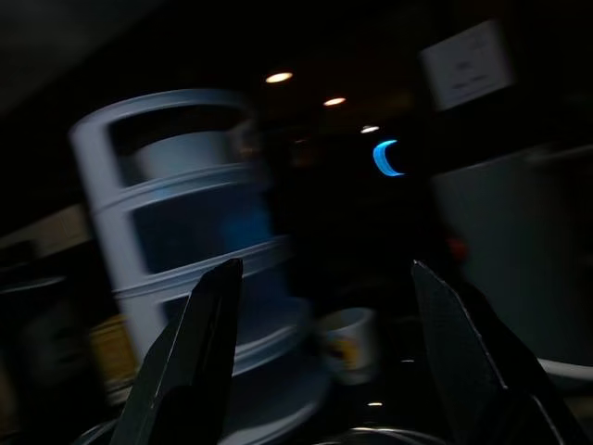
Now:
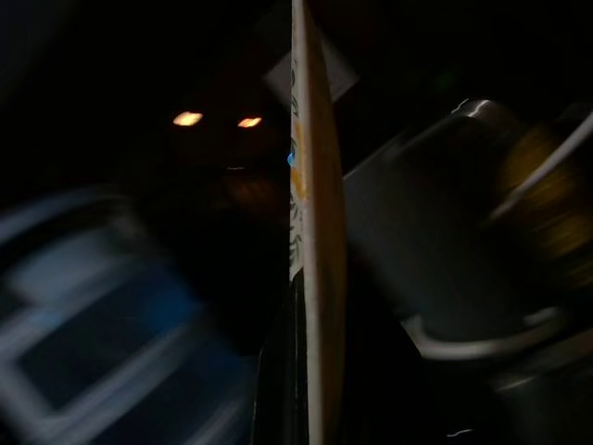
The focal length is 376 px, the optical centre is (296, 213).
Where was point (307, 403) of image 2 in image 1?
on the gripper
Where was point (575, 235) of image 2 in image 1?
out of view
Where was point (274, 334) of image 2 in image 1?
on the gripper
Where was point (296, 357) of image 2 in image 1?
on the gripper
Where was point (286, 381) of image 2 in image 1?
on the gripper
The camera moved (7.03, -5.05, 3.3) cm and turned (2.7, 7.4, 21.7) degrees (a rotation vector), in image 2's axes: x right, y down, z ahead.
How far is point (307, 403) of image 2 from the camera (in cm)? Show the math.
Same point in image 1: it moves with the camera, so can't triangulate
Estimated depth ~ 6.0 cm
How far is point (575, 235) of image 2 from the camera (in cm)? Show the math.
Same point in image 1: out of view, so can't triangulate
Estimated depth ~ 37.4 cm
